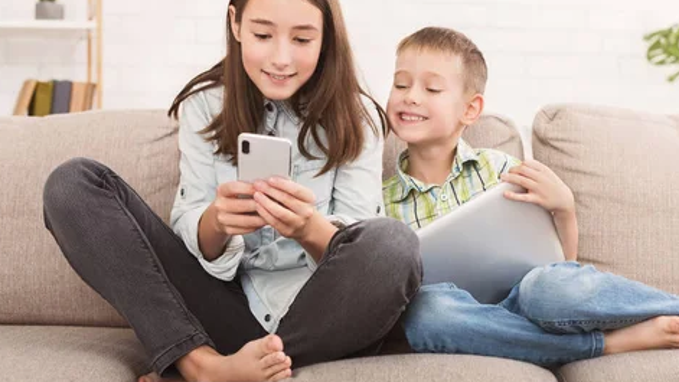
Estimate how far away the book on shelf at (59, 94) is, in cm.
310.0
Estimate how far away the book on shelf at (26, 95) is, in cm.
308.9
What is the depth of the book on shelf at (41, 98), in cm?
309.0
